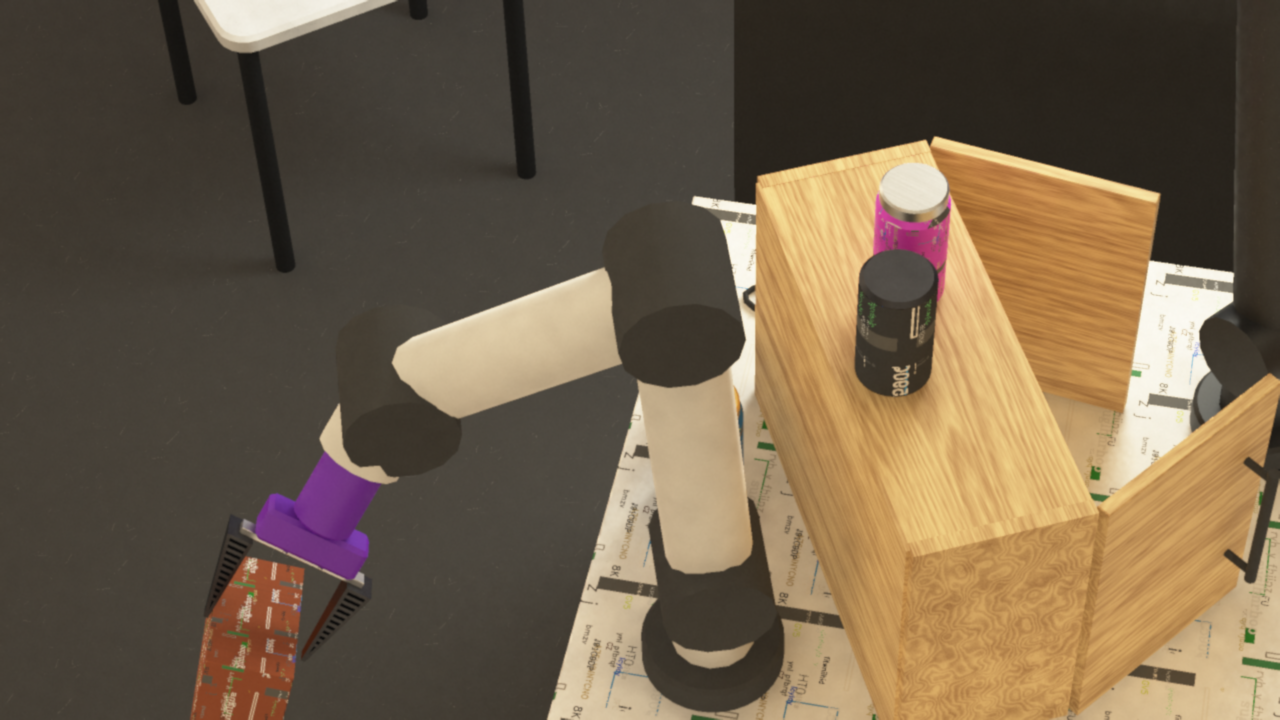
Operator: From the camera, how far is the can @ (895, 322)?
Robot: 2.4 metres
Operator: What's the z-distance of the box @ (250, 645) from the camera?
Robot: 2.5 metres
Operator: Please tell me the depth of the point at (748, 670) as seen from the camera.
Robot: 2.6 metres
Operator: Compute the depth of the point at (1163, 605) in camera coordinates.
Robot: 2.6 metres
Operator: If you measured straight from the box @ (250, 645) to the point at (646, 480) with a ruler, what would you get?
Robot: 0.5 metres
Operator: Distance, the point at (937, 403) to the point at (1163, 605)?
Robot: 0.3 metres
